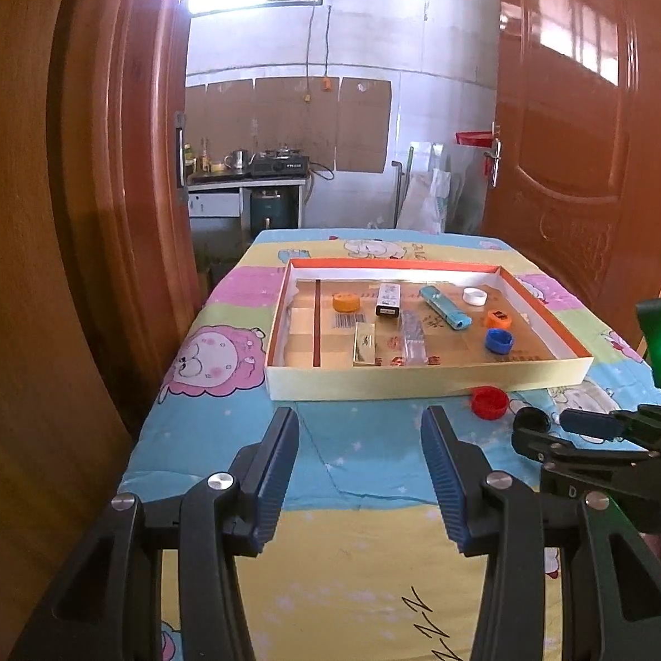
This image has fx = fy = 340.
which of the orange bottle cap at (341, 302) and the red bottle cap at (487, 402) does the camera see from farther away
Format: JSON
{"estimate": "orange bottle cap"}
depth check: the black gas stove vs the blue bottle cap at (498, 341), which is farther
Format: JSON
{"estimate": "black gas stove"}
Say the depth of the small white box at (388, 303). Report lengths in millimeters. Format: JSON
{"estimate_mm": 363}
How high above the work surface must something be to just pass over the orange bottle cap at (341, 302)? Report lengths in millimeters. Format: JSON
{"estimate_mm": 17}
